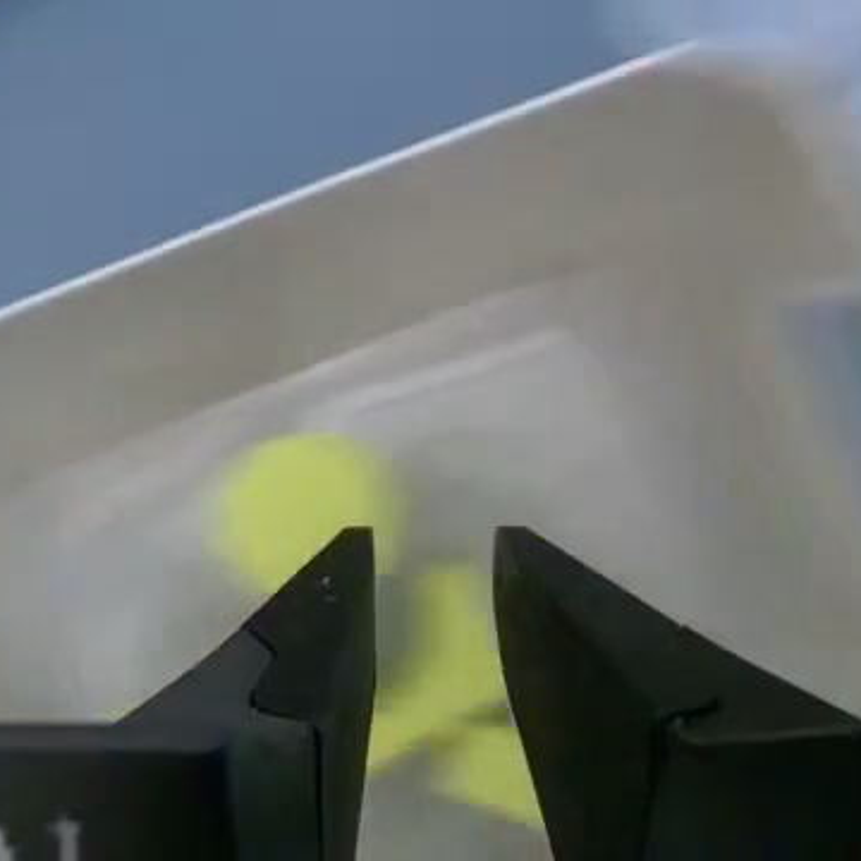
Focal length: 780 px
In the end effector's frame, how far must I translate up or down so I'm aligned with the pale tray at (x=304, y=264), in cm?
up by 2.9 centimeters
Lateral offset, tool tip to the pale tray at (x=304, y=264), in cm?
left by 2.5 centimeters
